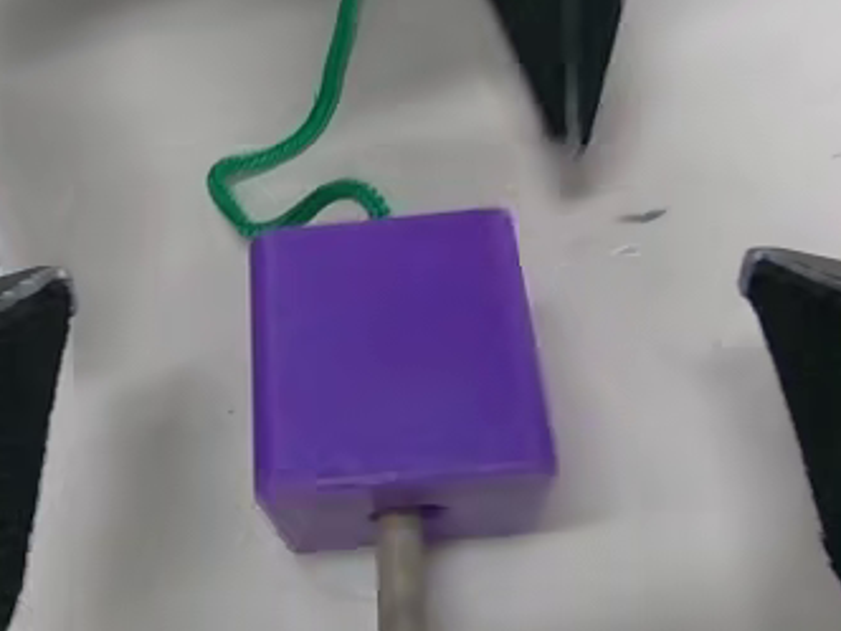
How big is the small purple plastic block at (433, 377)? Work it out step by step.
Real span ≈ 2.8 cm
Edge pixels: (255, 395), (537, 367)
Apparent span = √((537 - 255)² + (395 - 367)²) = 283 px
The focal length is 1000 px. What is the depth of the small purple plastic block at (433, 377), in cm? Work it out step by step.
Depth = focal length · real span / apparent span = 1000 · 2.8 / 283 = 9.9 cm
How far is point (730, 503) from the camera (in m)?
0.11
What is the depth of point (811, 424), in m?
0.09
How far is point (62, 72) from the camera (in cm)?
15.2
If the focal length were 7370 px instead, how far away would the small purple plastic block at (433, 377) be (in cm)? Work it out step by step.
Depth = focal length · real span / apparent span = 7370 · 2.8 / 283 = 72.9 cm
